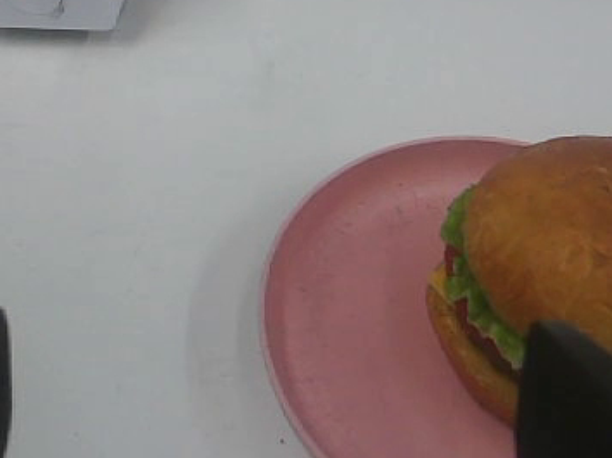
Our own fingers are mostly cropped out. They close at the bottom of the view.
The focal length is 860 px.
**Question:** After a 0.1 metres push forward along its pointing axis, is the end effector still shy of the pink plate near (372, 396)?
**Answer:** yes

**Question:** How far must the jaws travel forward to reach the level of the burger, in metres? A rough figure will do.
**Answer:** about 0.17 metres

**Question:** Left or right of the gripper: the burger?
**Answer:** right

**Question:** How far to the left or right of where the gripper is pointing is the pink plate, in metres? A rough figure will do.
**Answer:** right: 0.04 metres

